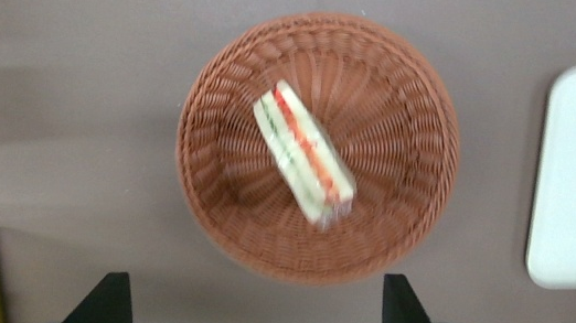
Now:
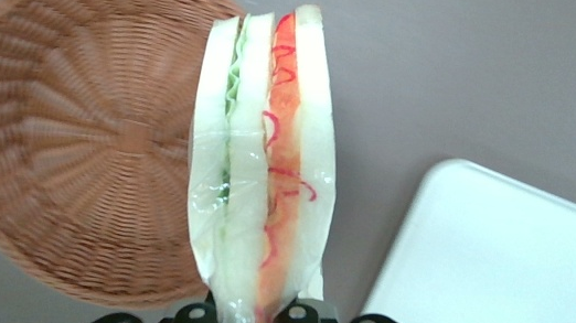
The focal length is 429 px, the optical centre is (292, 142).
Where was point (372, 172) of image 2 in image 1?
[503, 107]
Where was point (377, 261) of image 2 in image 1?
[531, 175]
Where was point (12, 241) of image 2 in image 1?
[258, 259]
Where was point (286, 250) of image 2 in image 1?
moved
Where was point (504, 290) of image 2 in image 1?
out of view
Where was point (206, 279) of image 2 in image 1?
moved
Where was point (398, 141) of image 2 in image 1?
[517, 74]
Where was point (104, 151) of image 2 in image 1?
hidden
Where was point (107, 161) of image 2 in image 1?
hidden
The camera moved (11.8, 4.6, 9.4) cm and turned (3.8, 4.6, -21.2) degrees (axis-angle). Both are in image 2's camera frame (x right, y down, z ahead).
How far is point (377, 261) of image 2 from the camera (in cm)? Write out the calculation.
Same point in image 1: (531, 175)
Lens distortion: small
Corrected for the turn = (531, 175) rotated by (-3.8, -4.6, 21.2) degrees = (459, 278)
Parallax in x = 459 - 377 = 82 px
Pixels from centre = 459 - 292 = 167 px
Depth = (focal length * move right - pixels from centre * move ahead) / parallax = (429 * 11.8 - 167 * 9.4) / 82 = (5062.2 - 1569.8) / 82 = 3492.4 / 82 = 42.6 cm
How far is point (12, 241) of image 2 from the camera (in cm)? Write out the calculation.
Same point in image 1: (258, 259)
Lens distortion: small
Corrected for the turn = (258, 259) rotated by (-3.8, -4.6, 21.2) degrees = (176, 264)
Parallax in x = 176 - 12 = 164 px
Pixels from centre = 176 - 292 = -116 px
Depth = (focal length * move right - pixels from centre * move ahead) / parallax = (429 * 11.8 - (-116) * 9.4) / 164 = (5062.2 - (-1090.4)) / 164 = 6152.6 / 164 = 37.5 cm
